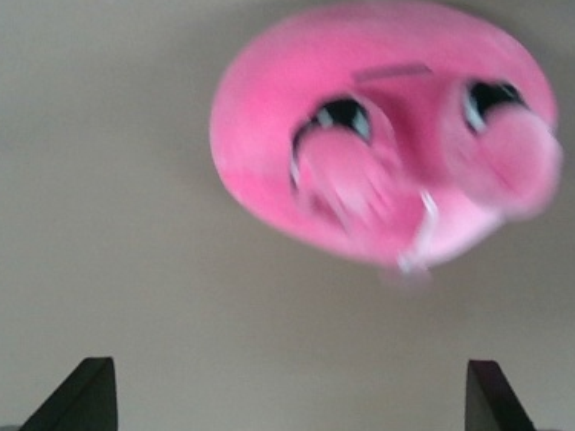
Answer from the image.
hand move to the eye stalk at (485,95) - right: 7 cm, up: 9 cm and forward: 8 cm
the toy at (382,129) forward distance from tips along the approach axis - 8 cm
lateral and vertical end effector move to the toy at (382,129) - right: 3 cm and up: 7 cm
